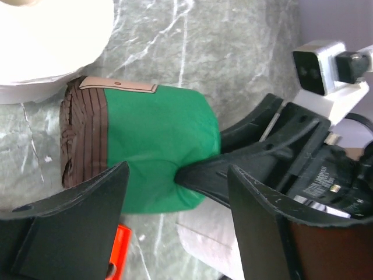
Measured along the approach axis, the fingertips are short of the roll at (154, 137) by 3.0cm.
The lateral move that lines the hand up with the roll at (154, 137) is 1.8cm left.
